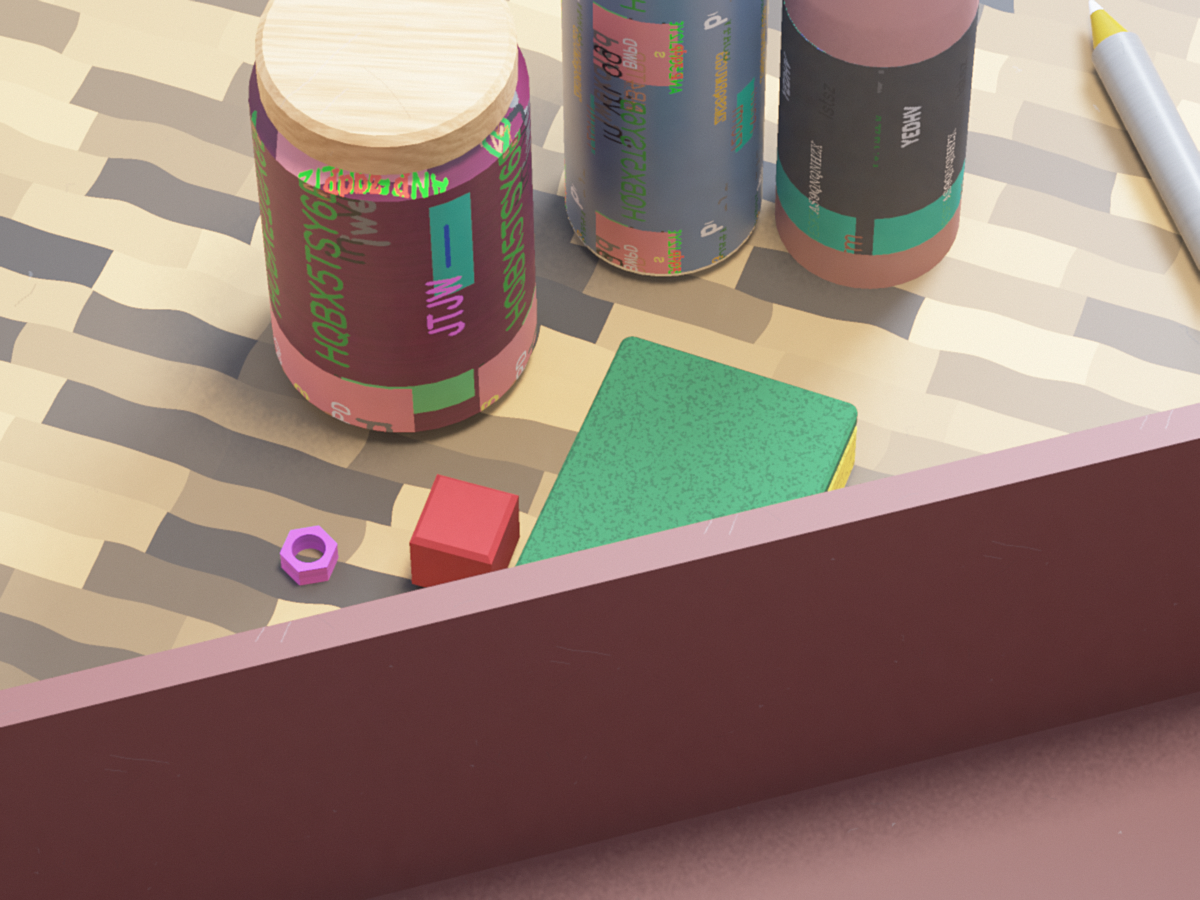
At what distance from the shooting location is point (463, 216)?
3.980 feet

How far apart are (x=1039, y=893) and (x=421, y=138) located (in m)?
0.238

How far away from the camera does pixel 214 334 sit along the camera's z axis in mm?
1306

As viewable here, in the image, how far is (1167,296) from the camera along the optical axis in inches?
51.62

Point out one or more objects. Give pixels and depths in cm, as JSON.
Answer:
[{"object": "jar", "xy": [396, 204], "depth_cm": 120.0}]

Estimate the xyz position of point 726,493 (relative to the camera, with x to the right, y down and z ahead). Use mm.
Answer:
(32, 11, 1246)

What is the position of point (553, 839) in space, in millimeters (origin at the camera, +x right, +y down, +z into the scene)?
(-11, 96, 1207)

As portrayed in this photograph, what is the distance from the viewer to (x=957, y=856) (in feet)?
3.974

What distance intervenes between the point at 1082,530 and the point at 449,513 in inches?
6.91

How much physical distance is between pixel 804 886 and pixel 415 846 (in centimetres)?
9.7

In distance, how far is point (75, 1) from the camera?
137.1cm

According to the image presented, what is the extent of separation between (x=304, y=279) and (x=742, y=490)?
0.123 meters

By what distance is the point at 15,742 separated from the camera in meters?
1.104

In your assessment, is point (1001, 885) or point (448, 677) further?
point (1001, 885)

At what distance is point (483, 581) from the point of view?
1119 millimetres

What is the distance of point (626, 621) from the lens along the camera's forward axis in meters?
1.135

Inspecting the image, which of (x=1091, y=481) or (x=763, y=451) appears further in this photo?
(x=763, y=451)

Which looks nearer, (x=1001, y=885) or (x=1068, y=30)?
(x=1001, y=885)
